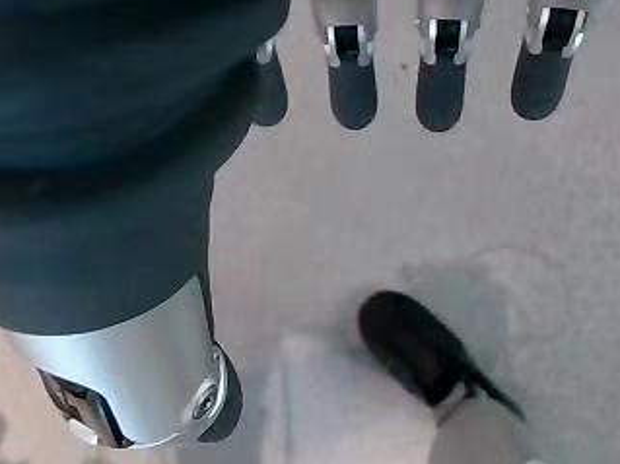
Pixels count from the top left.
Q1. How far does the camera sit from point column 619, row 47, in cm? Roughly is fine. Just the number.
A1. 62

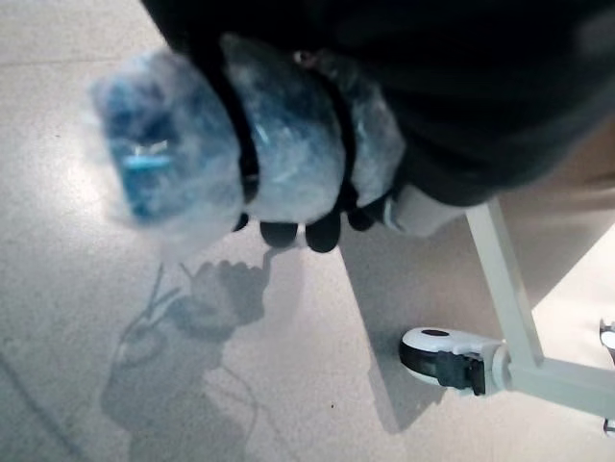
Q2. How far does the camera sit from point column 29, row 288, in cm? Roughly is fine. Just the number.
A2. 29

